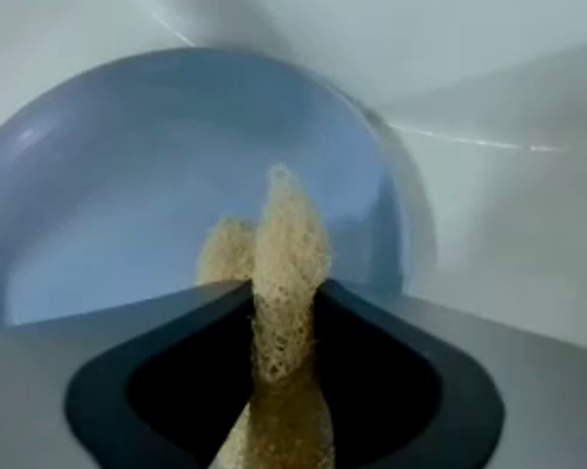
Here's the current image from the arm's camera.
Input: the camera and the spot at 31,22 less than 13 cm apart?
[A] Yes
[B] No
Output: [B] No
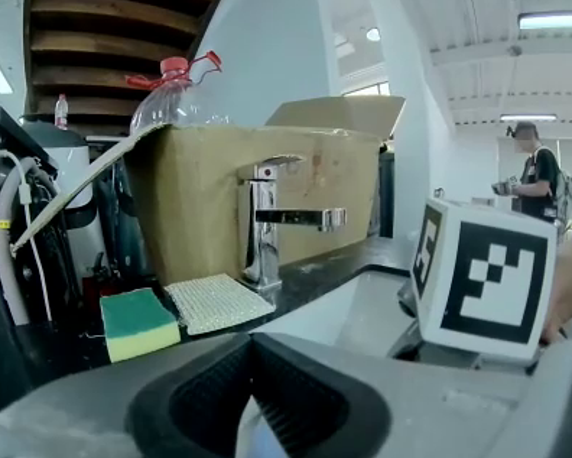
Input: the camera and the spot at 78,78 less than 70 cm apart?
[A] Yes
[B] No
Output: [B] No
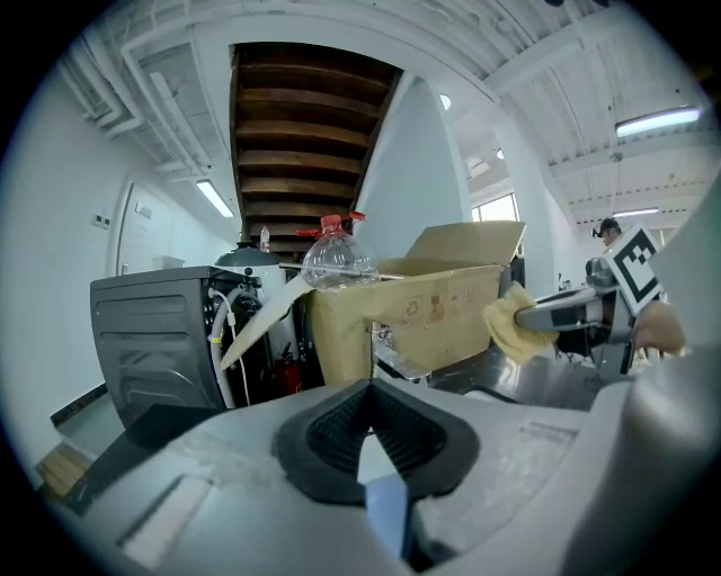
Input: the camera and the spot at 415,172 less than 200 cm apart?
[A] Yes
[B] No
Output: [A] Yes
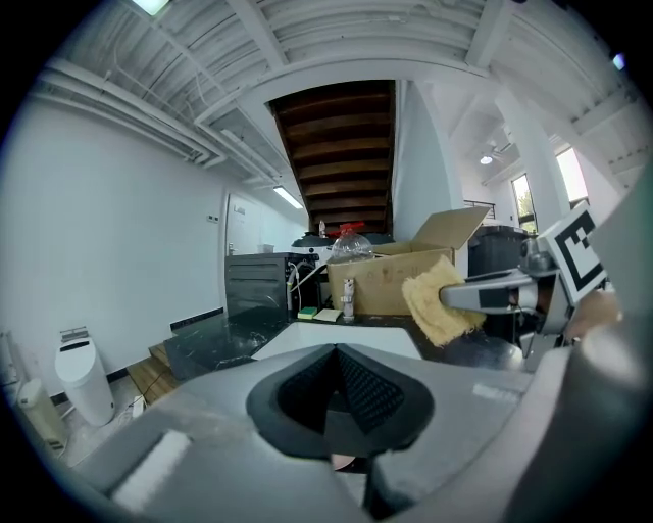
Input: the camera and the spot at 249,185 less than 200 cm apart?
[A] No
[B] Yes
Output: [A] No
